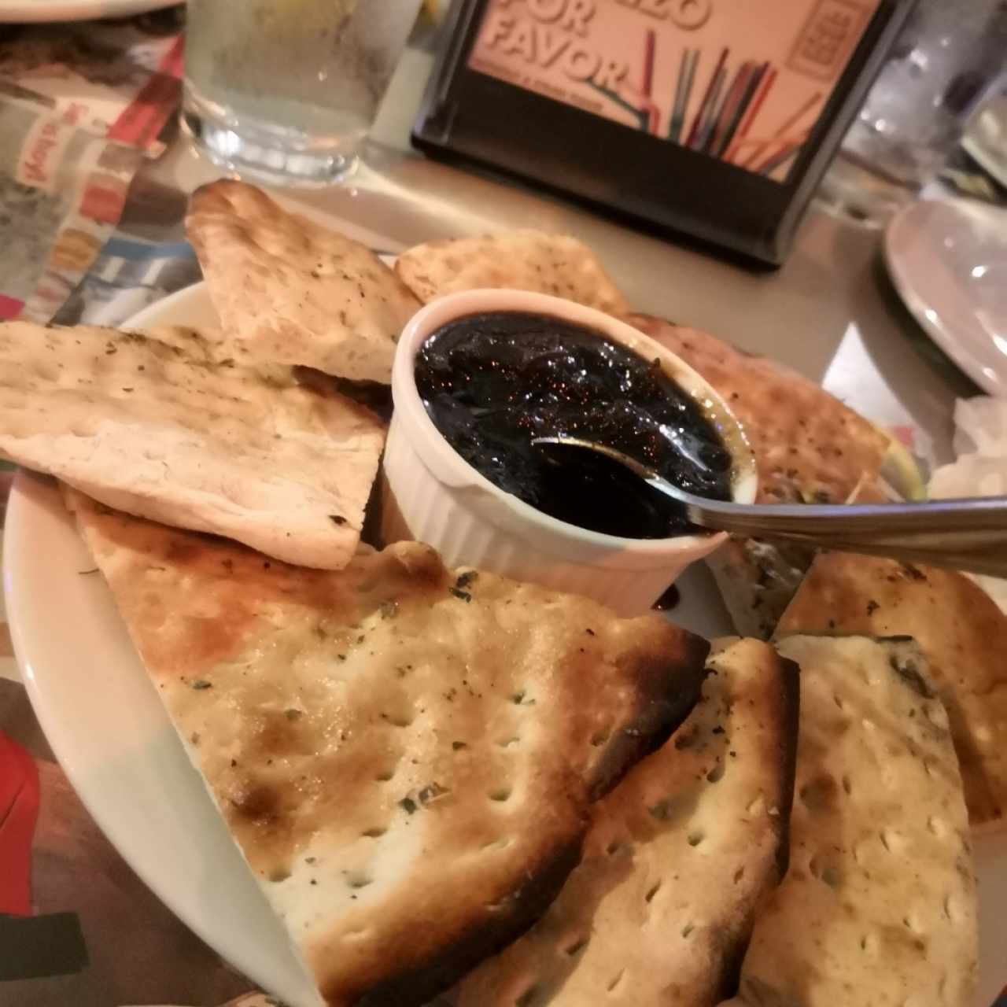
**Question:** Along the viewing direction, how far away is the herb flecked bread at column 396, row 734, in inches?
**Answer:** Looks like 10.7 in.

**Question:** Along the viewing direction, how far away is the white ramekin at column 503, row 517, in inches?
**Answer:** Looks like 12.0 in.

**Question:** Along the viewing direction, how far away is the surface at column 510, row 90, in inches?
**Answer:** Looks like 17.4 in.

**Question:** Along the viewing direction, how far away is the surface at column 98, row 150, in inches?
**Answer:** Looks like 16.0 in.

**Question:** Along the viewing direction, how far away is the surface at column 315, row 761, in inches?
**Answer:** Looks like 10.5 in.

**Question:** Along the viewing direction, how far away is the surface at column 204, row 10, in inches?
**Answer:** Looks like 16.0 in.

